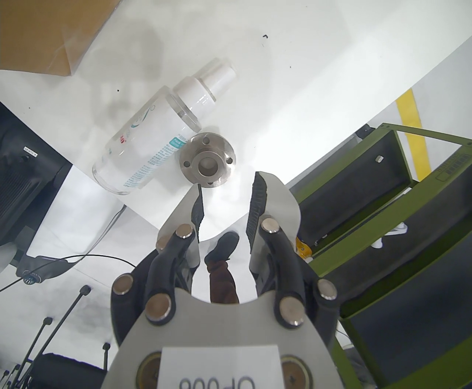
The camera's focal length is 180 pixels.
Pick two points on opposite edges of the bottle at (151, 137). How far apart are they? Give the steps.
True size ≈ 14.1 cm
Endpoints: (102, 186), (228, 62)
Size in pixels = sqrt((228 - 102)^2 + (186 - 62)^2) = 177 px
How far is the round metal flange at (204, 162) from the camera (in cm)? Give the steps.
True size ≈ 5.5 cm
Endpoints: (187, 178), (228, 142)
Size in pixels = sqrt((228 - 187)^2 + (178 - 142)^2) = 55 px
Depth = focal length * true size / size in pixels = 180 * 5.5 / 55 = 18.0 cm
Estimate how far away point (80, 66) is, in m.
0.140
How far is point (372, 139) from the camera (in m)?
0.698
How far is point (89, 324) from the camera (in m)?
1.186
